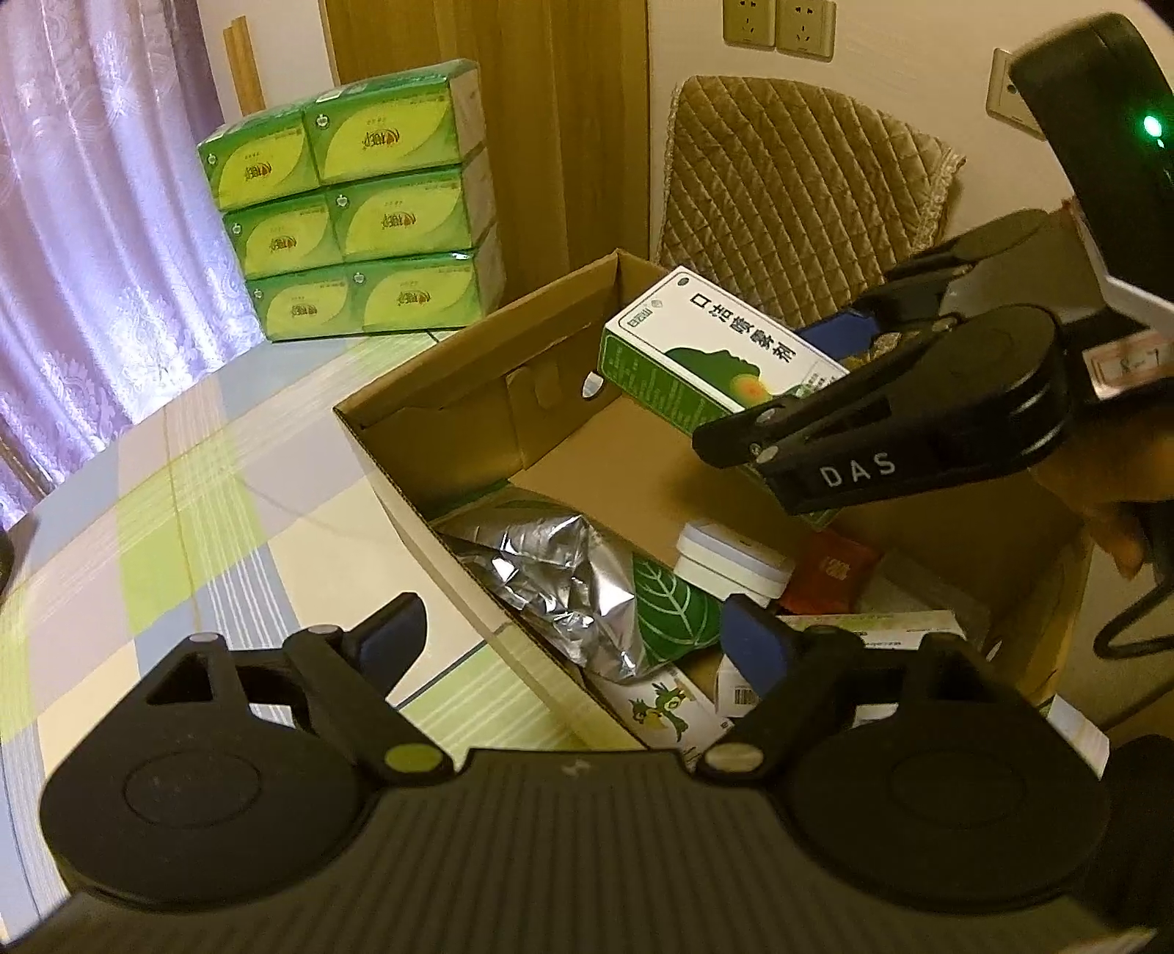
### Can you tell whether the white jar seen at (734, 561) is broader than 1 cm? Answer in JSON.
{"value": true}

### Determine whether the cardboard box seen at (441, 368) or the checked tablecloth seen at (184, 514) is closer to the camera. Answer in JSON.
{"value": "cardboard box"}

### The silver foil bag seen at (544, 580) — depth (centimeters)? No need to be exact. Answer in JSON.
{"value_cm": 29}

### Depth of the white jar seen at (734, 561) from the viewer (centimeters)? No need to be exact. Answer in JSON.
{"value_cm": 27}

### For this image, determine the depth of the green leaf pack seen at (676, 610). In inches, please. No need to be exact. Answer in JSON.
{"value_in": 10}

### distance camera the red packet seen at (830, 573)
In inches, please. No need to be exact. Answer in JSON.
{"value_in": 12}

